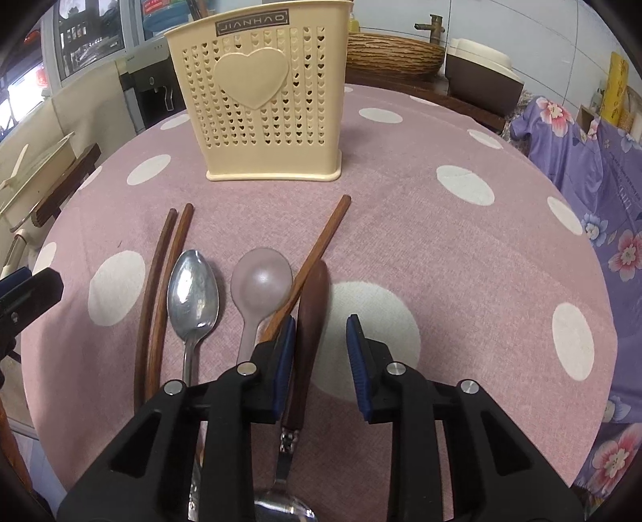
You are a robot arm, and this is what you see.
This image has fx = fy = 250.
> Need depth of the spot at pixel column 239, row 355 from the camera. Answer in cm. No need to be exact.
12 cm.
> Of the wooden-handled utensil at column 311, row 321 and the round table at column 462, row 249, which is a longer way from the camera?
The round table.
> From where this photo was taken, how far away is the spot at pixel column 258, row 135 in cm? No need to be exact.
18 cm.
> How far is the single chopstick at column 321, row 249 from me, looking through this camera in cm? No need to be exact.
16 cm.
> What is the depth value of the spot at pixel column 404, row 183 in cm? No need to be exact.
21 cm.
> Give me the depth of the spot at pixel column 492, row 160. Answer in cm. No need to be exact.
26 cm.
